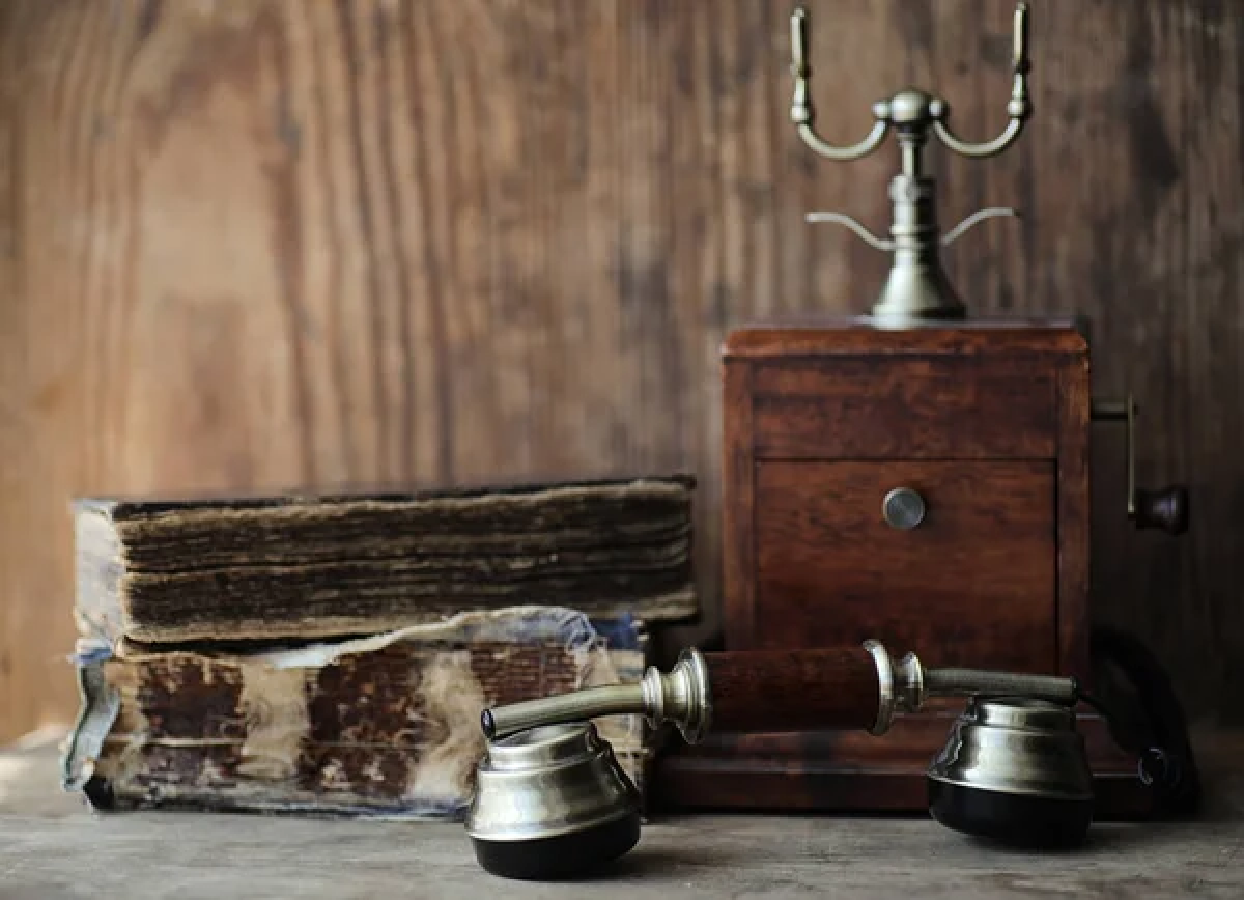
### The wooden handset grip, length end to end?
Approximately 6.0 cm

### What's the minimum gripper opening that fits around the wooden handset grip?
Approximately 2.8 cm

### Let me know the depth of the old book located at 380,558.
Approximately 110.8 cm

